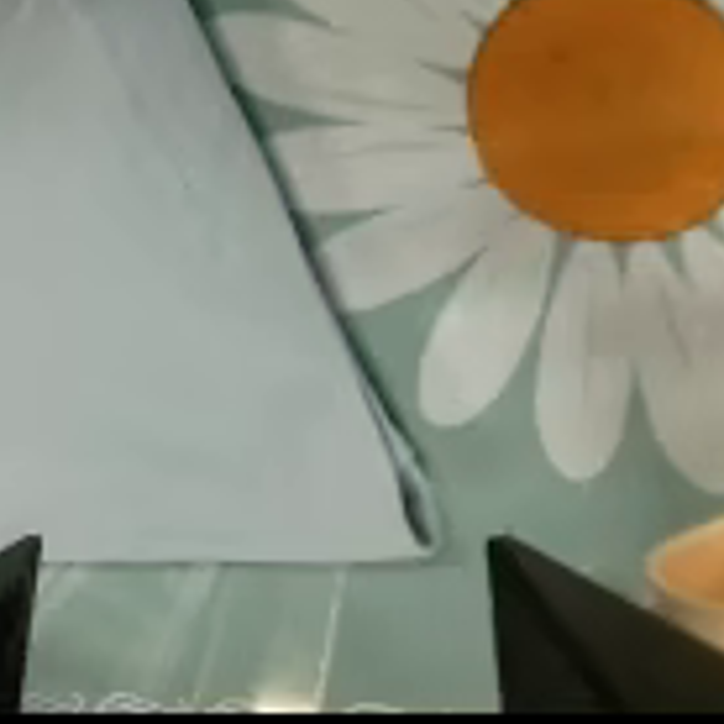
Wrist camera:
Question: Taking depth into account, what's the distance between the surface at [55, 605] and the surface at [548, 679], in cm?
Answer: 17.7 centimeters or so.

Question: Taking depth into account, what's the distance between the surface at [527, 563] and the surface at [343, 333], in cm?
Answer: 5.9 centimeters or so.

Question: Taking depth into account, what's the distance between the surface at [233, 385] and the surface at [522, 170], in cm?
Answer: 7.8 centimeters or so.

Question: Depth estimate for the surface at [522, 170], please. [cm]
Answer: The camera is 19.0 centimeters from the surface at [522, 170].

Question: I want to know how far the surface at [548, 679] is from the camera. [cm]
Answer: The depth is 17.3 centimeters.

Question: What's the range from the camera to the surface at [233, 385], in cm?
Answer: It's 23.9 centimeters away.

